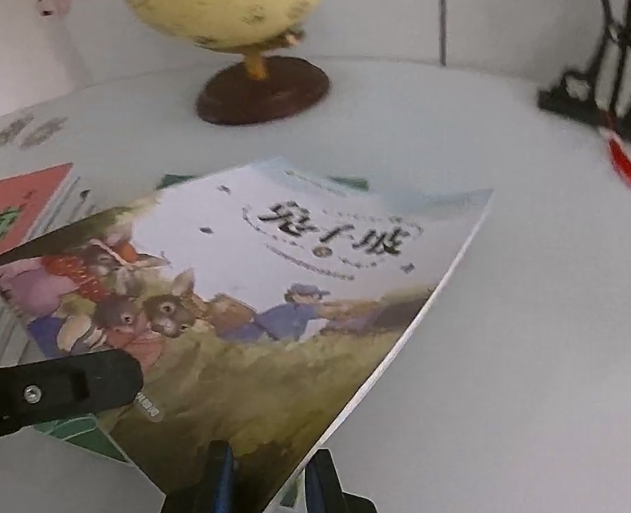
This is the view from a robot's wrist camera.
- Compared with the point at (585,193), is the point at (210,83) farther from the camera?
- yes
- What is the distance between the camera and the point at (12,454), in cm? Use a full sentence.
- The z-distance from the camera to the point at (12,454) is 18.7 cm.
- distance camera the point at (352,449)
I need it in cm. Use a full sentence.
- In this image, the depth of the point at (352,449) is roughly 18.1 cm.
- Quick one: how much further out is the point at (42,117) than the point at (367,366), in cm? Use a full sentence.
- The extra depth of the point at (42,117) over the point at (367,366) is 39.8 cm.
